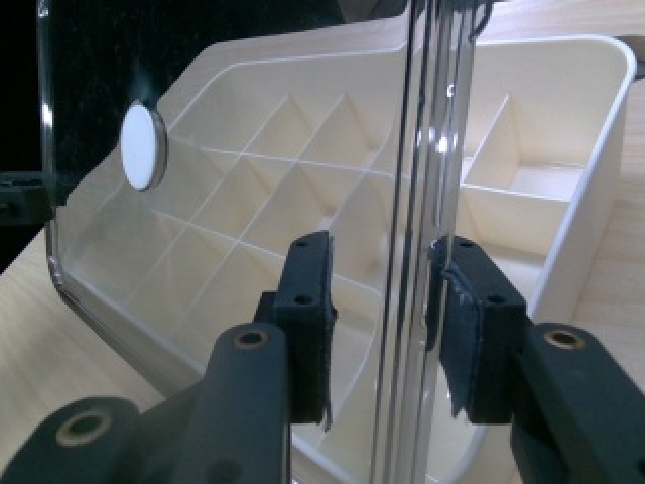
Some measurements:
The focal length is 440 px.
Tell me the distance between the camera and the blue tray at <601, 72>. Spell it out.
no blue tray in this image

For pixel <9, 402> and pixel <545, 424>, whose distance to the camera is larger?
pixel <9, 402>

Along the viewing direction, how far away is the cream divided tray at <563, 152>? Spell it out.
twenty-three centimetres

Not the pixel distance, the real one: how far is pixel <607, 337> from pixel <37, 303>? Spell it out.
forty-nine centimetres

